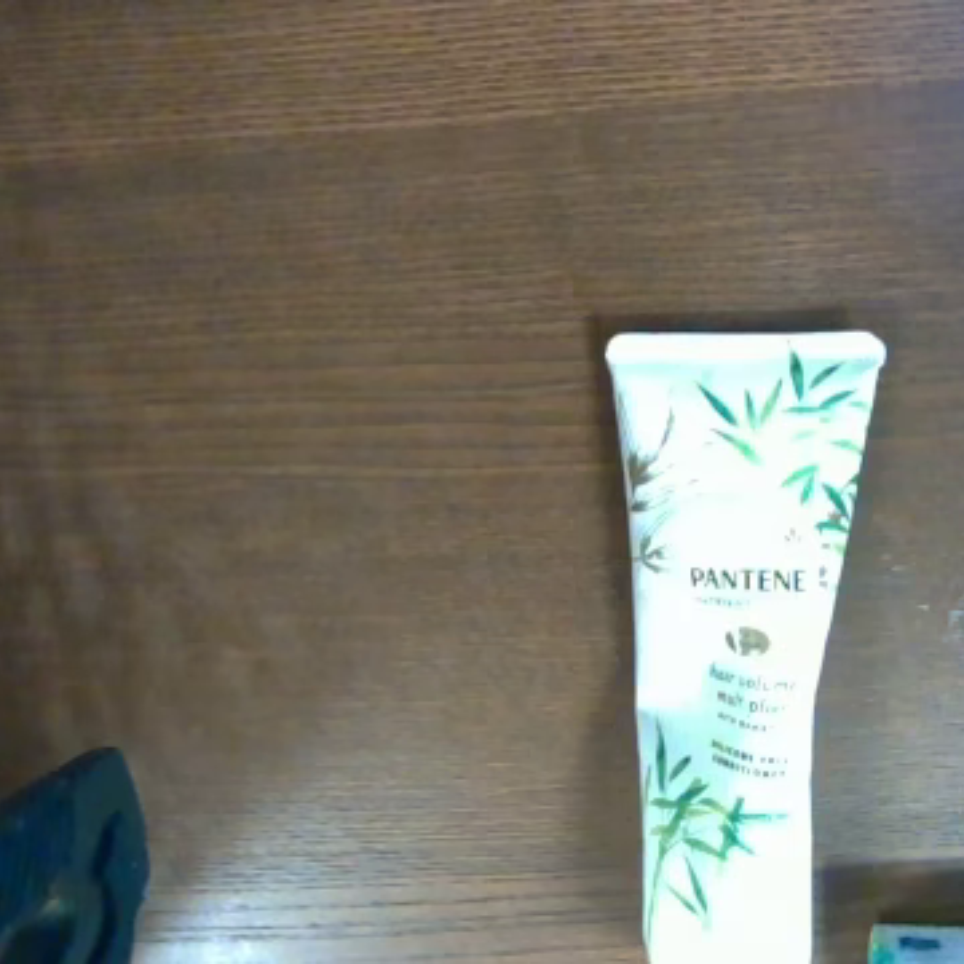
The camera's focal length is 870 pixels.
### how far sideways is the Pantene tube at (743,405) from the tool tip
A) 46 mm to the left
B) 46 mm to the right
B

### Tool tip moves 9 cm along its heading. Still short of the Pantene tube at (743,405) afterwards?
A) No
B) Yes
B

